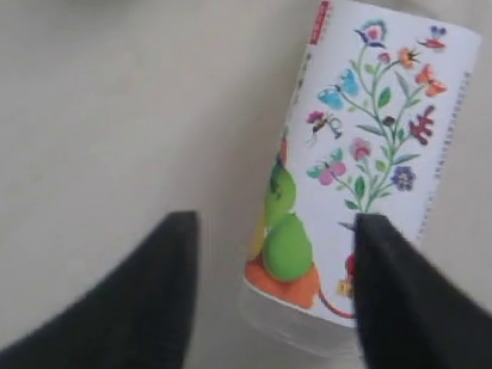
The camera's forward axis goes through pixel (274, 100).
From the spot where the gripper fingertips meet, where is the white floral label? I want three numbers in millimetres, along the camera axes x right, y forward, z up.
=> (37, 85, 39)
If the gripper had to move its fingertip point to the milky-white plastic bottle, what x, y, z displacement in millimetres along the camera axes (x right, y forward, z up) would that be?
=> (42, 85, 62)
